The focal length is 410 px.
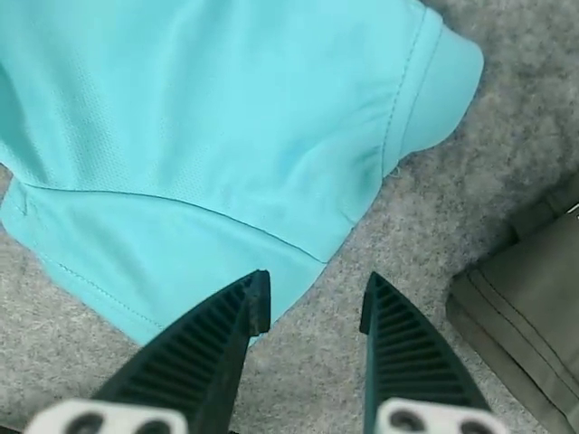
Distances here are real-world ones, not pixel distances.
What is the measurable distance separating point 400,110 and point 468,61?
0.037 meters

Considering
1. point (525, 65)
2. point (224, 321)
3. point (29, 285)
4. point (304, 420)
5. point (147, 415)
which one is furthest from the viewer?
point (304, 420)

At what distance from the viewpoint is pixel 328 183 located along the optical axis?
0.665 feet

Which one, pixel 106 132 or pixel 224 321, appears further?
pixel 106 132

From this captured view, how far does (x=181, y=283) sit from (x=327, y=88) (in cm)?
12.4

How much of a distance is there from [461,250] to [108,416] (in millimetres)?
189

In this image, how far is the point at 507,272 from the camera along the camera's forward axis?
194 mm

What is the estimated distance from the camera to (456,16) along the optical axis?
0.599 ft

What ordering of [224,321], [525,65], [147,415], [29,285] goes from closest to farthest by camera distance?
[147,415] → [224,321] → [525,65] → [29,285]

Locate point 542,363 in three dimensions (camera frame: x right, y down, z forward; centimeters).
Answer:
(12.6, 7.6, 21.1)

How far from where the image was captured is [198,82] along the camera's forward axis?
0.612ft

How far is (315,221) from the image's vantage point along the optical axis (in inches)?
8.19

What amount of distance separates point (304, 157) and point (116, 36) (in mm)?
99

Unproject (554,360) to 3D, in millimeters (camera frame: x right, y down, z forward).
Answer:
(133, 74, 212)

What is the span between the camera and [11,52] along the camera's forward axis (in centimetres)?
18.0

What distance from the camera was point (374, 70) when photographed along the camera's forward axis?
0.605ft

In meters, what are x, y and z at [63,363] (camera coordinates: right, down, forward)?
(-0.130, 0.081, 0.228)

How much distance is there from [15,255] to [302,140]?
0.514ft

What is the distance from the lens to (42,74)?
0.183 m

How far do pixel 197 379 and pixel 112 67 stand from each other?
15.3cm

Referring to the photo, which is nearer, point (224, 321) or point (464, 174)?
point (224, 321)

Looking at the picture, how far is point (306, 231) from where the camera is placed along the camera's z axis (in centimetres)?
20.9

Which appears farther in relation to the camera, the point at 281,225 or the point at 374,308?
the point at 281,225
